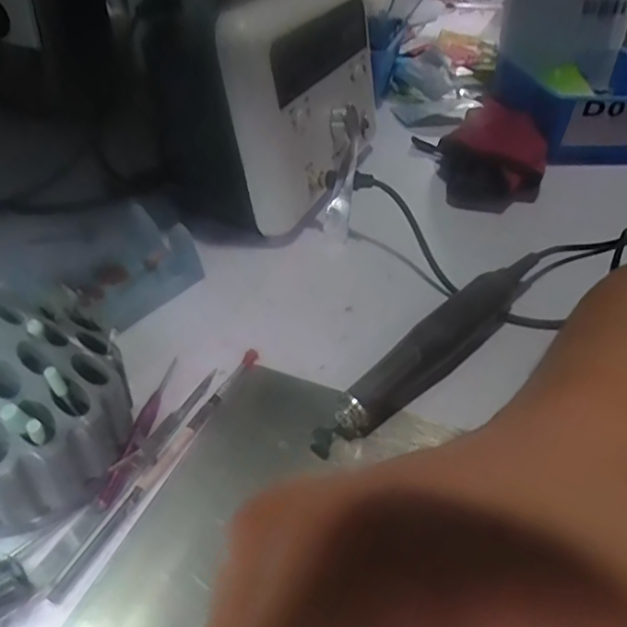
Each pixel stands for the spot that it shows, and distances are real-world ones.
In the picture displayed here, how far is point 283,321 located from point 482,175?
0.835 ft

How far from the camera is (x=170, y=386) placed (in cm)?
31.6

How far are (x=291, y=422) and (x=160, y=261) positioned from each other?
0.154 m

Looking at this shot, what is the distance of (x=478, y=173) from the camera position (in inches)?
20.09

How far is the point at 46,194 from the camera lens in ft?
1.525

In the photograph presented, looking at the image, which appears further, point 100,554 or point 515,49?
point 515,49

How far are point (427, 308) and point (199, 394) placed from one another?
6.17 inches

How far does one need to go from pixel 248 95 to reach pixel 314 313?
14.9 centimetres

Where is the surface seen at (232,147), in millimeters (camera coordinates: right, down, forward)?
(-55, -114, 393)

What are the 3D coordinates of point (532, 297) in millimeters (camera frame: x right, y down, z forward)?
(155, -11, 406)

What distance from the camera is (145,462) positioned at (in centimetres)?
27.1

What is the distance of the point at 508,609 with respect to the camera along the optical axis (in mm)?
73

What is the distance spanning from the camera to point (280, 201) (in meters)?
0.426

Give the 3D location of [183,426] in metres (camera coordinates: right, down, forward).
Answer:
(-0.066, 0.058, 0.292)

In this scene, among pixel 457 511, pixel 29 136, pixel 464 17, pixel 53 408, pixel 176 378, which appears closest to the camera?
pixel 457 511

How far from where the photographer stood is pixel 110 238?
411 millimetres

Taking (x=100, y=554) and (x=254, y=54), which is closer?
(x=100, y=554)

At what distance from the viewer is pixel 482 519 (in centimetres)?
8.2

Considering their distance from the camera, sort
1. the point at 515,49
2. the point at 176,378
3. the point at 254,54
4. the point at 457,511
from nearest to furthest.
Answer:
1. the point at 457,511
2. the point at 176,378
3. the point at 254,54
4. the point at 515,49

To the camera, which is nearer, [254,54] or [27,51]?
[254,54]

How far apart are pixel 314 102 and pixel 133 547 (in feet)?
1.102

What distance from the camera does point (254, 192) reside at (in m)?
0.413

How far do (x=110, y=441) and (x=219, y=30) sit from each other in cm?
25.1
